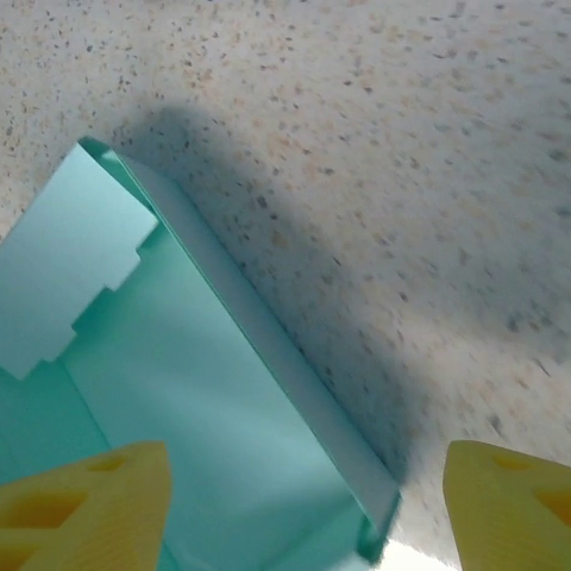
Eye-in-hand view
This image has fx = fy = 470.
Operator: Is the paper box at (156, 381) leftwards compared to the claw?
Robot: Yes.
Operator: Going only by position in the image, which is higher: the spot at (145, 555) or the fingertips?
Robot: In the image, the fingertips appear higher than the spot at (145, 555).
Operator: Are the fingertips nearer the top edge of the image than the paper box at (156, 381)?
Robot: No.
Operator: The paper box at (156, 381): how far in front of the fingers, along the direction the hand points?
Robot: 90mm in the pointing direction.
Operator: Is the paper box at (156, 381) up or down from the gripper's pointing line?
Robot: It's down in the gripper's frame.
